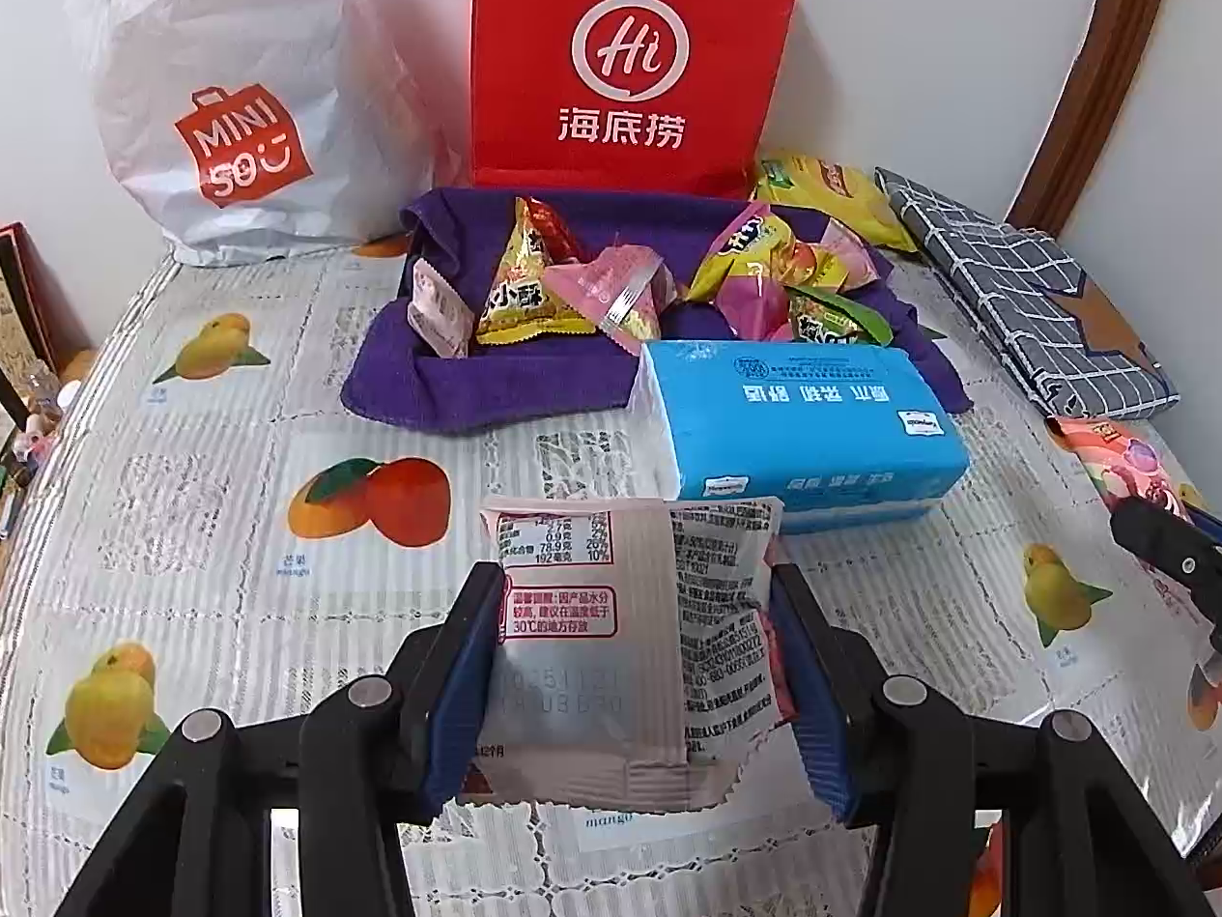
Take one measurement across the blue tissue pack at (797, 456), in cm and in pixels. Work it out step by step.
True span ≈ 9.3 cm
Edges: (795, 532), (801, 343)
Span in pixels = √((801 − 795)² + (532 − 343)²) = 189 px
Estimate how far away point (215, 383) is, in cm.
29.6
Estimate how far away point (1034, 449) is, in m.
0.353
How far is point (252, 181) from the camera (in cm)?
32.9
